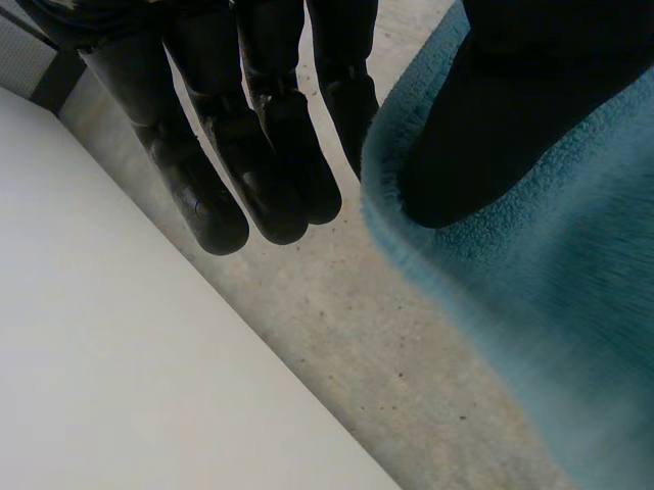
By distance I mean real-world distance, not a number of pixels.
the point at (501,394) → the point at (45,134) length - 1162 mm
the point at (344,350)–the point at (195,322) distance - 224 mm
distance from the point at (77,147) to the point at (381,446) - 1089 mm
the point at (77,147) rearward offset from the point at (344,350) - 491 mm
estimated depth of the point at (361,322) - 601 mm
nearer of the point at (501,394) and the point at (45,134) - the point at (501,394)
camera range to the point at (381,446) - 544 mm
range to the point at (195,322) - 585 mm
